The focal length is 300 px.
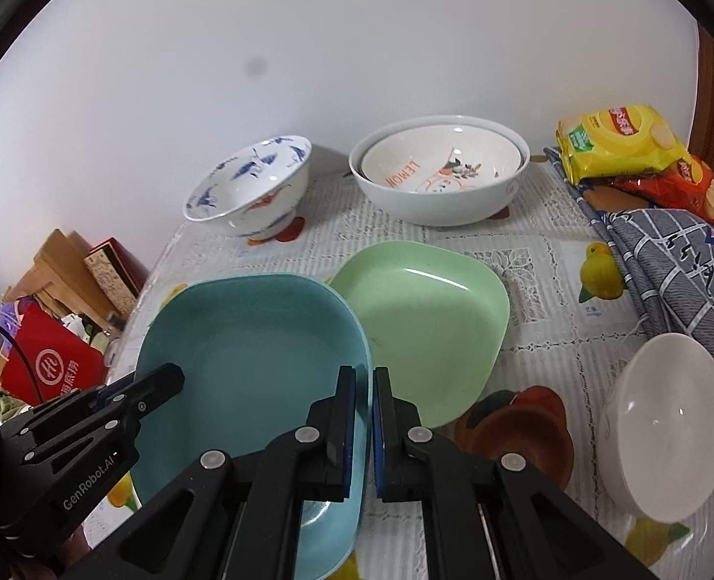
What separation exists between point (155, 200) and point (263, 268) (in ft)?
1.171

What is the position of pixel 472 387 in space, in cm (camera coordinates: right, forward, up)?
(7.5, 18.0, -6.4)

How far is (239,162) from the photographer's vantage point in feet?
1.284

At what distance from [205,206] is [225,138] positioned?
0.126m

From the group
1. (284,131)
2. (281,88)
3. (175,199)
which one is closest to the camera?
(281,88)

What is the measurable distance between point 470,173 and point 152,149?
508 millimetres

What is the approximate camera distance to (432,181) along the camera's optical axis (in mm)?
334

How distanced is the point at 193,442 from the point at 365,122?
404 millimetres

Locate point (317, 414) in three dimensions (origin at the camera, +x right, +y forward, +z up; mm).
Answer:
(-12, 87, -38)

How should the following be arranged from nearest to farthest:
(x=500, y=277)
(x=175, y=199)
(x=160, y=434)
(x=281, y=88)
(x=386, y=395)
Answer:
(x=386, y=395)
(x=160, y=434)
(x=500, y=277)
(x=281, y=88)
(x=175, y=199)

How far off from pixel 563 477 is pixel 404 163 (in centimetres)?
36.2

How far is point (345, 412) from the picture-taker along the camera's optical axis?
0.086 meters

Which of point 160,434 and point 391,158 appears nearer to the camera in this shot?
point 160,434

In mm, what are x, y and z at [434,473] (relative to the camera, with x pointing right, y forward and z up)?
(18, 59, -43)

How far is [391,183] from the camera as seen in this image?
0.339 m

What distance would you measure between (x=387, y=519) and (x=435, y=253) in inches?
8.05

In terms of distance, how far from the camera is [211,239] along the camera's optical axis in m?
0.405

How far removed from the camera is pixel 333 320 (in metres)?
0.135

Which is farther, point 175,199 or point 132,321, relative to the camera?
point 175,199

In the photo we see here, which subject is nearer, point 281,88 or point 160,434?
point 160,434

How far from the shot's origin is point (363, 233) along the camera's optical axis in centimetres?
32.3

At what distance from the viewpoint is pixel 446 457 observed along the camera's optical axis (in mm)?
65

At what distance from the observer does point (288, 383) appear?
0.455 ft
